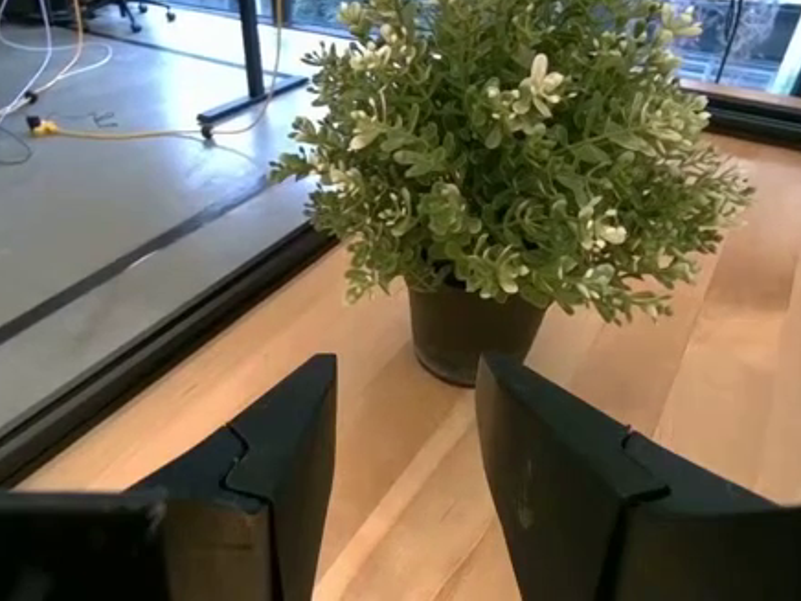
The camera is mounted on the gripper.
left or right to line up w/ the potted plant?
[1] left [2] right
[2]
Is the potted plant beyond where the jaws end up after a 7 cm advance along their pointing direction?
[1] No [2] Yes
[2]
